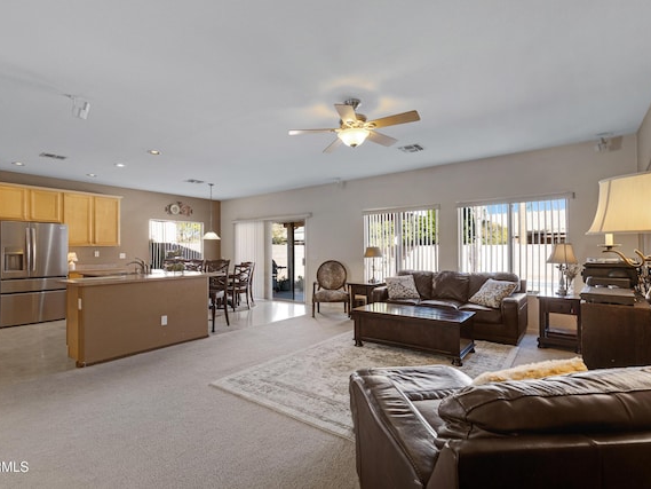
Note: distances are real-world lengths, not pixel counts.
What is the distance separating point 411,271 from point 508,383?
5.05 meters

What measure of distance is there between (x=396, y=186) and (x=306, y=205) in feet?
7.04

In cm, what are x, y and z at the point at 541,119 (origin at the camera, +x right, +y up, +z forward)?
(233, 135, 388)

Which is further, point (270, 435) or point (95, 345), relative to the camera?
point (95, 345)

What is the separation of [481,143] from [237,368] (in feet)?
13.4

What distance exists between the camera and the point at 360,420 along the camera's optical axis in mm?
1632

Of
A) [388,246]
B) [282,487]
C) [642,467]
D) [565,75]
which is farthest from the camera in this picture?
[388,246]

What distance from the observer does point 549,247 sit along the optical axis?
198 inches

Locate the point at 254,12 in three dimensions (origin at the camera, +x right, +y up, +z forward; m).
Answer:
(-0.42, 1.36, 2.05)

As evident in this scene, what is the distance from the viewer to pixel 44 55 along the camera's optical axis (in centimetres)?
243

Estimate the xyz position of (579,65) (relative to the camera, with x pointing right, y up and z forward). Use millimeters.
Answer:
(1939, 1366, 2757)

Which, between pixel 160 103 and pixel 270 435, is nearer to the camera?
pixel 270 435

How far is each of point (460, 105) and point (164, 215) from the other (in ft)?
22.9

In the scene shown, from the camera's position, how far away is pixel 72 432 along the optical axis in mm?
2302

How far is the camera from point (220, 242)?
935 centimetres

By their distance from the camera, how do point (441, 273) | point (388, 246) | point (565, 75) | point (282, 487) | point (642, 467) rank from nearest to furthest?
point (642, 467), point (282, 487), point (565, 75), point (441, 273), point (388, 246)

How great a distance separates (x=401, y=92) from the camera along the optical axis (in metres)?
3.12

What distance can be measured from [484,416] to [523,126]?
412cm

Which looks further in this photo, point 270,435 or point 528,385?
point 270,435

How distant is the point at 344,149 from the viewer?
194 inches

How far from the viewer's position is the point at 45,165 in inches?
215

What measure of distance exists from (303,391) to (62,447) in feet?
5.50

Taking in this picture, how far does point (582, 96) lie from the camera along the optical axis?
3.32 metres
